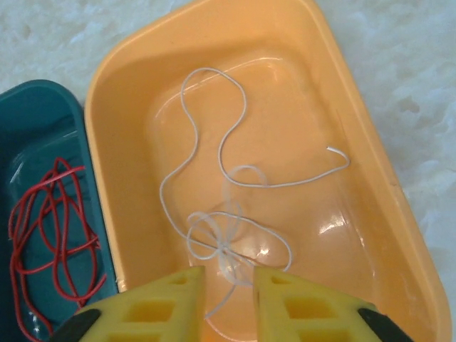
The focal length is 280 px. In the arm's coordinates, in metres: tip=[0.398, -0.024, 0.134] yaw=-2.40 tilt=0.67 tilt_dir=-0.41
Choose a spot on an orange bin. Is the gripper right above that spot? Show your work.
Orange bin: pixel (347, 224)
Where the gripper would land: (278, 246)
Gap right in the image: about 0.047 m
Gap up in the image: about 0.016 m
Image right, in the arm's axes = (cos(yaw), sin(yaw)) = (cos(-2.40), sin(-2.40)) = (-0.737, -0.675)
Image up, in the arm's axes = (-sin(yaw), cos(yaw)) = (0.675, -0.737)
Move = gap right * image right + gap up * image up = 0.047 * (-0.737, -0.675) + 0.016 * (0.675, -0.737) = (-0.024, -0.044) m
Target = tip + move = (0.398, -0.024) + (-0.024, -0.044) = (0.374, -0.068) m
Distance to move = sqrt((-0.024)^2 + (-0.044)^2) = 0.050 m
Lined up (within 0.02 m)? 0.050 >= 0.02, so no
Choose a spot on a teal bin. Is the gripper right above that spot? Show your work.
Teal bin: pixel (41, 120)
Where the gripper would land: (278, 246)
Gap right in the image: about -0.203 m
Gap up in the image: about 0.107 m
Image right, in the arm's axes = (cos(yaw), sin(yaw)) = (cos(-2.40), sin(-2.40)) = (-0.737, -0.675)
Image up, in the arm's axes = (-sin(yaw), cos(yaw)) = (0.675, -0.737)
Move = gap right * image right + gap up * image up = -0.203 * (-0.737, -0.675) + 0.107 * (0.675, -0.737) = (0.222, 0.058) m
Target = tip + move = (0.398, -0.024) + (0.222, 0.058) = (0.620, 0.034) m
Distance to move = sqrt(0.222^2 + 0.058^2) = 0.229 m
Lined up (within 0.02 m)? 0.229 >= 0.02, so no
